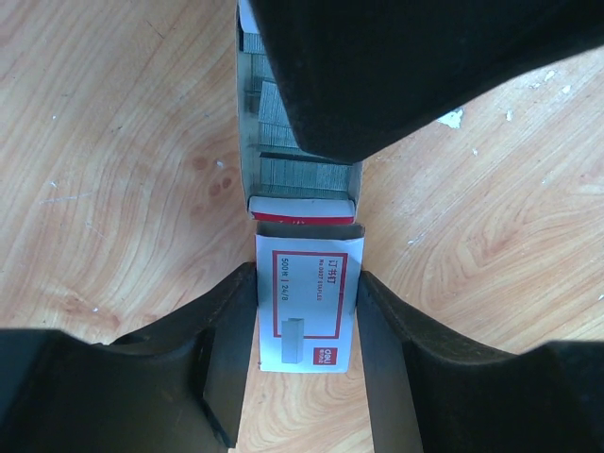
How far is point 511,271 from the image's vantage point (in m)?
0.149

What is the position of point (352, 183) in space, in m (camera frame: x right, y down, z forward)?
(0.015, -0.016, 0.128)

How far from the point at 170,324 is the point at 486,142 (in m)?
0.113

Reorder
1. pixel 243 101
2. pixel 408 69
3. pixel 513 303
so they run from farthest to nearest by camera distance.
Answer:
pixel 513 303
pixel 243 101
pixel 408 69

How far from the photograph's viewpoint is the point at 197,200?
0.449ft

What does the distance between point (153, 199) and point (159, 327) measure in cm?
6.7

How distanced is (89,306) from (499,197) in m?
0.176

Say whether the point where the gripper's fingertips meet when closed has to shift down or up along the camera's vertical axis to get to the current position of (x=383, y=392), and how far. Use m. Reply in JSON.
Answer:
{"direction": "down", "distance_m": 0.022}

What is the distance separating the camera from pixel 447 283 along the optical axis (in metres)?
0.152

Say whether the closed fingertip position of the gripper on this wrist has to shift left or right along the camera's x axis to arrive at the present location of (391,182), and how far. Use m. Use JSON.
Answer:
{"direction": "right", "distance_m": 0.031}

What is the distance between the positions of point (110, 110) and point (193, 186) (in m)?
0.036

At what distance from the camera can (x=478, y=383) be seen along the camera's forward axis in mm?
46

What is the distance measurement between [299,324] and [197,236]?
5.3cm

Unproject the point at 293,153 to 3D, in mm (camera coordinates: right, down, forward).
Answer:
(-5, -26, 123)

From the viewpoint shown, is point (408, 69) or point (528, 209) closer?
point (408, 69)

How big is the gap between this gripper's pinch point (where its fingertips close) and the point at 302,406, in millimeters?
85

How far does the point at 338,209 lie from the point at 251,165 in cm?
3.3

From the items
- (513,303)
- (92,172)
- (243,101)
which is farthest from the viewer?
(513,303)

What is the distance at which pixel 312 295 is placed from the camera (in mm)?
140

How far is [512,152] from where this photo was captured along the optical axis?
0.412ft

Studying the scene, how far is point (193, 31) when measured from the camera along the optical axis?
110mm

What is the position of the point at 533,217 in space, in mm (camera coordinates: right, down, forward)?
(85, -5, 137)

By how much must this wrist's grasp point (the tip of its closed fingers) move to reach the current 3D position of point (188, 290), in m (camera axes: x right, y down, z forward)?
(-0.050, 0.007, 0.008)

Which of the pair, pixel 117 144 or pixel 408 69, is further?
pixel 117 144

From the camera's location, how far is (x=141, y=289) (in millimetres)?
157

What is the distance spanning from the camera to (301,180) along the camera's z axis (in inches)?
5.11
